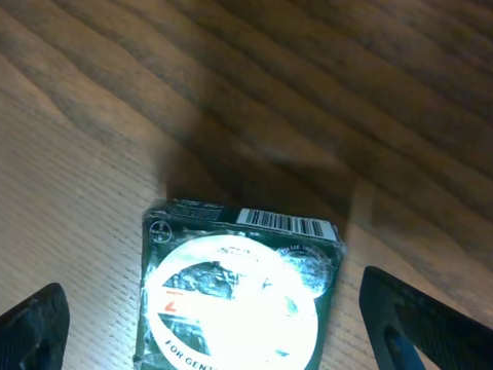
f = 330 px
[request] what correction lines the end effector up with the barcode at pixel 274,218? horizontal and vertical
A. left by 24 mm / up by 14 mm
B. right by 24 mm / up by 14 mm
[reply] B
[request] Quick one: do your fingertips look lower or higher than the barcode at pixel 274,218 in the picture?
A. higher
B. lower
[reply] B
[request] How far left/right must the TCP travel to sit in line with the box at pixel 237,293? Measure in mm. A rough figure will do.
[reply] Right by 11 mm
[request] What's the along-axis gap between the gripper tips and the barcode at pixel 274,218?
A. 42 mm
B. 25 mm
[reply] B
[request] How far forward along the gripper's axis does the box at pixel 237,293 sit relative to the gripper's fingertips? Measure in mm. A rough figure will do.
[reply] 10 mm
